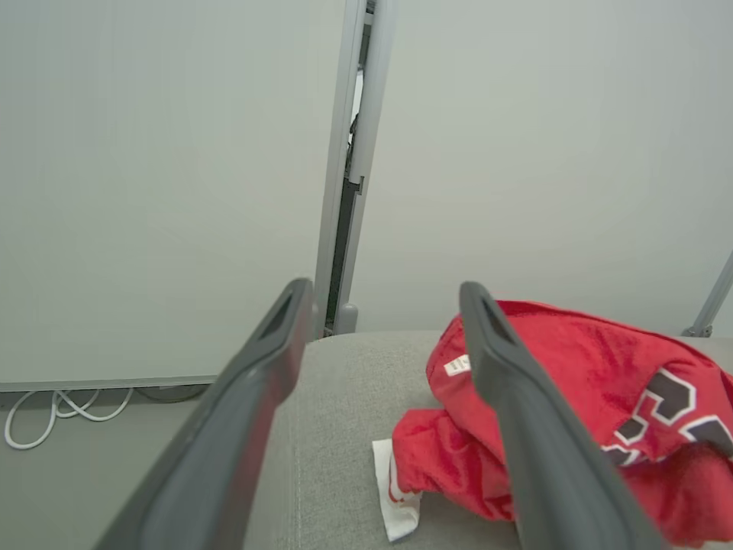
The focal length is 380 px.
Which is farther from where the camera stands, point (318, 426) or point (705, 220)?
point (705, 220)

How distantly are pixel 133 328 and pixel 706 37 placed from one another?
1234 mm

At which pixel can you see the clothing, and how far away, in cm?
[636, 405], 19.3 cm

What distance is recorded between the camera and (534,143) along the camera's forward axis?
69.8 cm

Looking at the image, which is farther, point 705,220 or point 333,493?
point 705,220

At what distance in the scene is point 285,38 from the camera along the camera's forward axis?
546 mm

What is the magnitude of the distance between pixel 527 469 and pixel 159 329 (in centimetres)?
75.1

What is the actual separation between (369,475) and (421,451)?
67 mm

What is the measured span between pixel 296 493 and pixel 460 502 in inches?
5.31

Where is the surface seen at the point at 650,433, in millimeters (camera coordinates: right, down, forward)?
(142, 80, 175)

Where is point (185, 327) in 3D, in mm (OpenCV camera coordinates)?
(-332, 96, 703)

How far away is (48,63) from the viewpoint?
0.495 meters

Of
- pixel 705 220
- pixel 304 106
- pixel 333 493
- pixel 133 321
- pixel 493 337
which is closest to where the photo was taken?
pixel 493 337

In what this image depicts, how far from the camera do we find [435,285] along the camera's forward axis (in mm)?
794

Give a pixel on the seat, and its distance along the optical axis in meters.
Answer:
(339,427), 0.331 meters

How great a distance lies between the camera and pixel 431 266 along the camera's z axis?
2.529ft

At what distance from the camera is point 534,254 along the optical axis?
32.10 inches

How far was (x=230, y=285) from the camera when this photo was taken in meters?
0.690

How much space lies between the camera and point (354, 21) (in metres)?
0.555
